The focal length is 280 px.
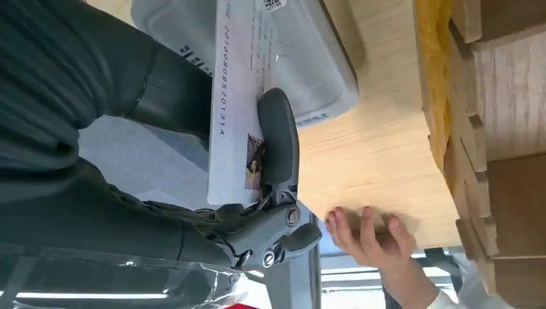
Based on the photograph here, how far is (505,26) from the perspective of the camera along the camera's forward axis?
8.1cm

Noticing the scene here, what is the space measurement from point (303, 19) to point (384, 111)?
118 millimetres

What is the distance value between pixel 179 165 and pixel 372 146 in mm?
1694

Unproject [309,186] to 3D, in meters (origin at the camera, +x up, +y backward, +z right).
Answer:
(-0.036, -0.332, 0.043)

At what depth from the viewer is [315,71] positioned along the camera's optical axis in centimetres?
15.6

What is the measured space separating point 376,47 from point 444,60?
0.230ft

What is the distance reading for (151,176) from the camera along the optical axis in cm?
194.5

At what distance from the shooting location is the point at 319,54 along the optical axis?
147mm

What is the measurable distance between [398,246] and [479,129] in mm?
342

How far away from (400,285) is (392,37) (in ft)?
1.329

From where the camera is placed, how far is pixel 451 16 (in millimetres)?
91

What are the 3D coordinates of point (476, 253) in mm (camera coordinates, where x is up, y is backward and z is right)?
(-52, -147, 108)

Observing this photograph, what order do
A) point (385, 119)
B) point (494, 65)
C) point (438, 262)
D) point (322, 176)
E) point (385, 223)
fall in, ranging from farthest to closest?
point (438, 262)
point (385, 223)
point (322, 176)
point (385, 119)
point (494, 65)

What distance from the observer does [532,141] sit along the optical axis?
138 millimetres

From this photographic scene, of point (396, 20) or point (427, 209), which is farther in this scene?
point (427, 209)

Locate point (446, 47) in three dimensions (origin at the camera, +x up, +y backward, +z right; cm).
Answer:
(4.0, -10.2, 6.4)

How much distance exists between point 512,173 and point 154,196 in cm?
236.2

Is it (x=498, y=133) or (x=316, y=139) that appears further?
(x=316, y=139)

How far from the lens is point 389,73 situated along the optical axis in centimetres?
18.9

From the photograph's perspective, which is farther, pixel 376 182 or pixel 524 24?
pixel 376 182

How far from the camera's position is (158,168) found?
6.081 ft

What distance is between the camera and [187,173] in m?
1.891

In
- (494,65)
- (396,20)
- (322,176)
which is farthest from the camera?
(322,176)
